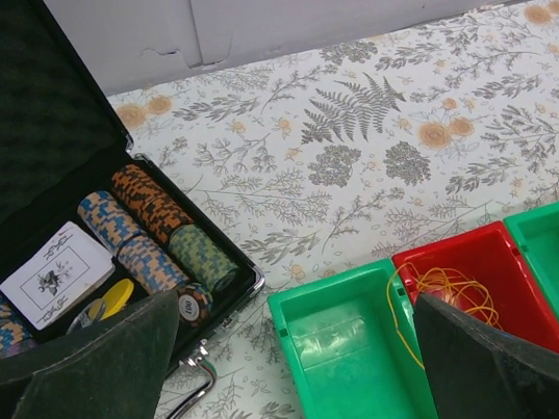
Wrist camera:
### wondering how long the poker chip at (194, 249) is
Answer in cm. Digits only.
7.5

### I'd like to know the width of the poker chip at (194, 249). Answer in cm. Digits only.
3.6

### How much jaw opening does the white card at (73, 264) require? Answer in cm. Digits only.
9.5

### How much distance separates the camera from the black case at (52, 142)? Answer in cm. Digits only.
39.6

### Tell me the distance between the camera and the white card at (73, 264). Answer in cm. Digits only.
41.0

